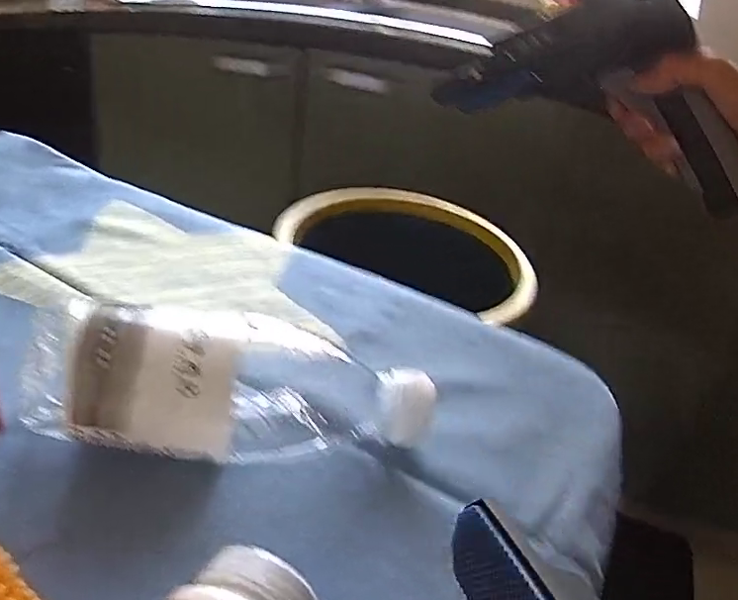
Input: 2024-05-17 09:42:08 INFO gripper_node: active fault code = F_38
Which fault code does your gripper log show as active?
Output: F_38
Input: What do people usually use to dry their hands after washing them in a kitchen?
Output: a towel
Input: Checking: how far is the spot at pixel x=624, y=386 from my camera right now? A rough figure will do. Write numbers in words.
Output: thirty-nine inches
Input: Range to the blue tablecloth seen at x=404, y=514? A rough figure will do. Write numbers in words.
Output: ten inches
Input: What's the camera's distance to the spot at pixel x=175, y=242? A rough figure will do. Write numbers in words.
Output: sixteen inches
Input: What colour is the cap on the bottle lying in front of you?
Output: white
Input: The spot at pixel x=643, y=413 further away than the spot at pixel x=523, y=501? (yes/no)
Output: yes
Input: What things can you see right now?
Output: bottle, fabric-covered surface, round container, cabinets, hand, dark device
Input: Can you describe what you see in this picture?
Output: A clear plastic bottle lies on its side on a fabric-covered surface, with a round open container and dark cabinets behind it and a hand holding a dark device at the upper right.
